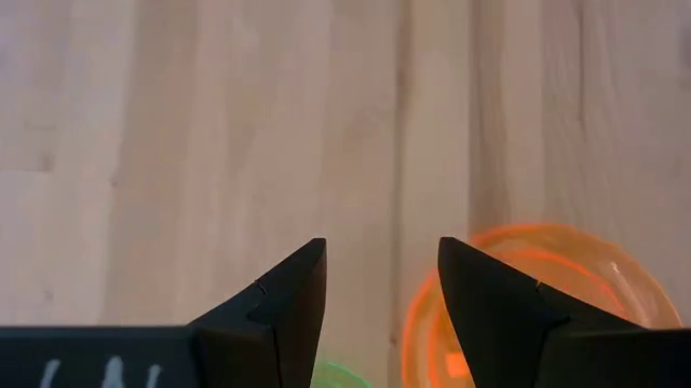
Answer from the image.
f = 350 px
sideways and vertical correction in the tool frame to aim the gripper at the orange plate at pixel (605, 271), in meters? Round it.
0.14 m right, 0.06 m down.
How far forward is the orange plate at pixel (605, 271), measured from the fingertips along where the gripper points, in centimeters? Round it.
~9 cm.
